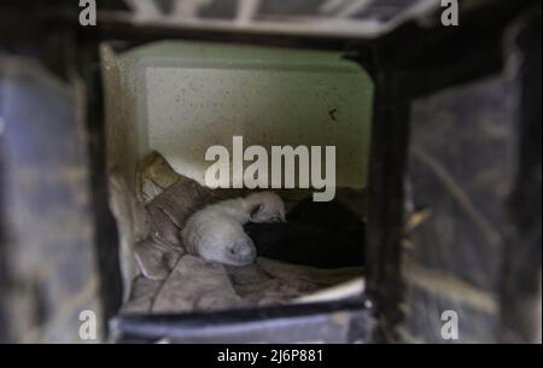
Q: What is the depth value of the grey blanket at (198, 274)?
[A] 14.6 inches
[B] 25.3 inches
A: [B]
